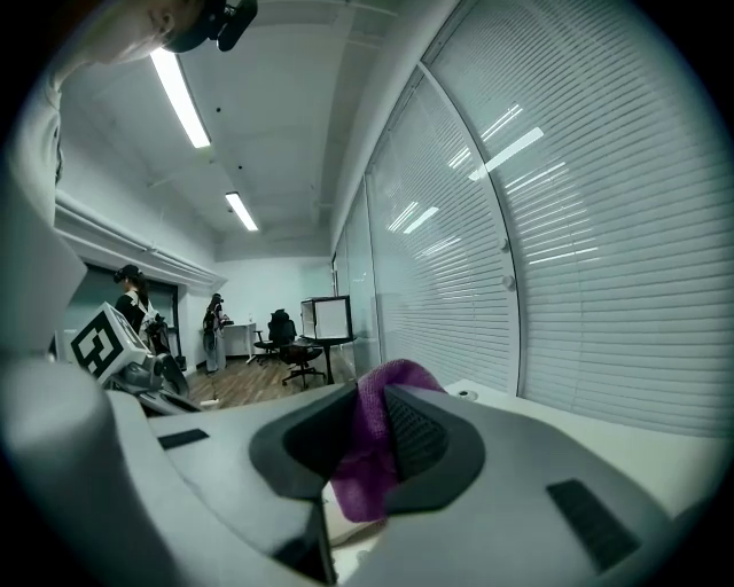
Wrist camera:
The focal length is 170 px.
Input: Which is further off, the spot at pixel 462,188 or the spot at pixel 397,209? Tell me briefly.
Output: The spot at pixel 397,209 is deeper.
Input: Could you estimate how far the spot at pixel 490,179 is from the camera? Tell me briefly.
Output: Roughly 40.0 centimeters from the viewpoint.
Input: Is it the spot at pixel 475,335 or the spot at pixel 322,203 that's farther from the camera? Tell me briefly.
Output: The spot at pixel 322,203 lies farther out.
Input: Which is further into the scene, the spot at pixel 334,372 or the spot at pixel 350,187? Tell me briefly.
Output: The farther one is the spot at pixel 334,372.
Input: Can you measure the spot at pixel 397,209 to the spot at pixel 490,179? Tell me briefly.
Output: 66.1 centimeters or so.
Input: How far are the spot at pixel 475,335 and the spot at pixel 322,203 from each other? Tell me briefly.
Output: I'd say 385.4 centimeters.
